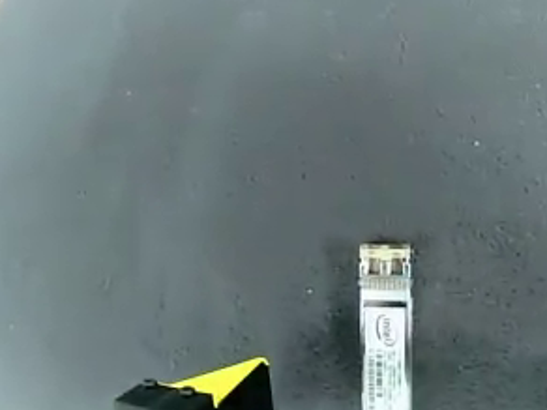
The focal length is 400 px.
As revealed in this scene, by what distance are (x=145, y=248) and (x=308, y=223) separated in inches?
2.53

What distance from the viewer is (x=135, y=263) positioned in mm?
142

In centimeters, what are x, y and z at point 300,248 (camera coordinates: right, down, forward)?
(0.8, 1.3, 11.8)

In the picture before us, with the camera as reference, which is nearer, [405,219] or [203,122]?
[405,219]

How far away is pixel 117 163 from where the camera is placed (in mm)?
155

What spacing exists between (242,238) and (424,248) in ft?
0.18

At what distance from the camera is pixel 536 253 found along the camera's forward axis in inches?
3.57

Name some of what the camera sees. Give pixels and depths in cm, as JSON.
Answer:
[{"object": "optical module", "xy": [388, 364], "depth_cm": 9.7}]

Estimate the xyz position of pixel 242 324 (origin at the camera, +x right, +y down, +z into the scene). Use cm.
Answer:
(-1.1, 3.7, 12.2)

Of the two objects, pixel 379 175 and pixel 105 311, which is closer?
pixel 379 175

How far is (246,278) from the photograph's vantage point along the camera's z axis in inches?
4.86

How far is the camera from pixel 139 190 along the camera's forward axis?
147mm

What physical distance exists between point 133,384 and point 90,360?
0.087ft

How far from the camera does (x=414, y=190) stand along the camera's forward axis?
107 mm

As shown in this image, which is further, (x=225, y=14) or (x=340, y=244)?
(x=225, y=14)

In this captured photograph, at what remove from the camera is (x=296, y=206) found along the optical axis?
0.12 m

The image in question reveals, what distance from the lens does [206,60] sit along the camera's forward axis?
0.14 metres

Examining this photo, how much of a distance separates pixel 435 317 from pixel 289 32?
10.7 cm
